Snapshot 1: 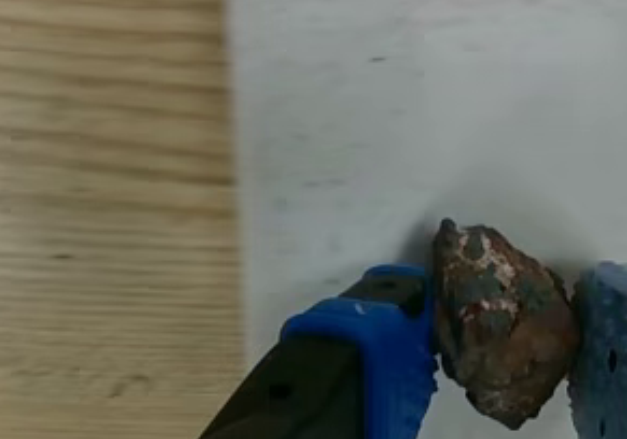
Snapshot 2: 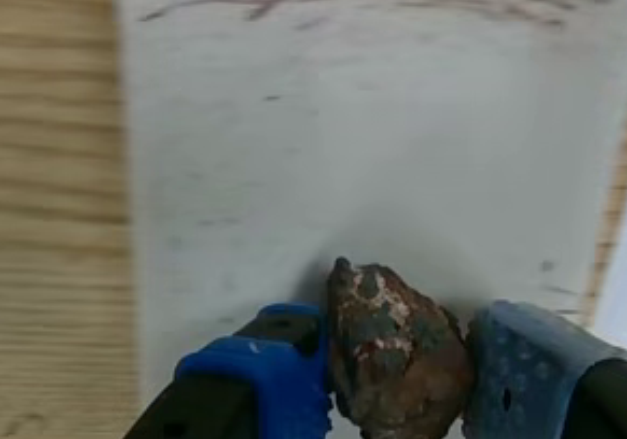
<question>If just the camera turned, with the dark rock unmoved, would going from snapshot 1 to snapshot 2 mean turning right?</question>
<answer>yes</answer>
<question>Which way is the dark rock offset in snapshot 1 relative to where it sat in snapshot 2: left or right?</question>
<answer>right</answer>
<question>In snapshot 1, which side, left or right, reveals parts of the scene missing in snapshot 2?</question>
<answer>left</answer>
